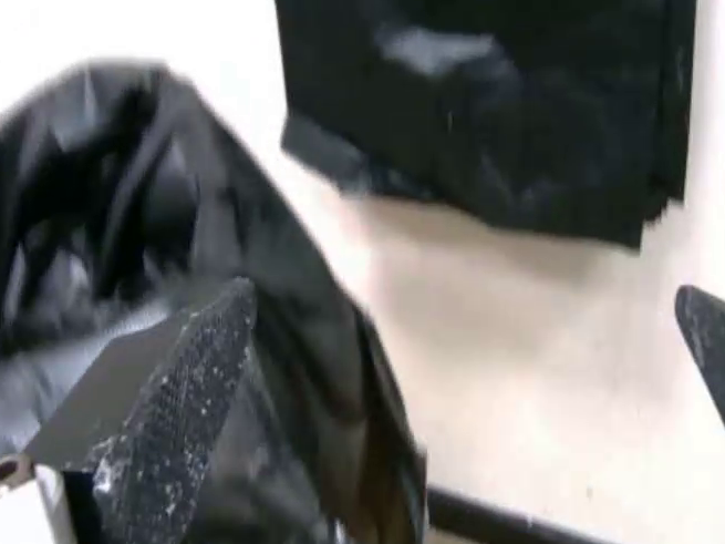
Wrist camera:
closest to cam between point (468, 450) and point (669, 514)?
point (669, 514)

point (645, 346) further from lens than point (618, 187)
yes

Need the closer of point (278, 58) and point (665, 173) to the camera.
point (665, 173)

What's the range from the camera to point (452, 307)?
0.598 m

How far is point (452, 307) to point (468, 450)?
0.184 m

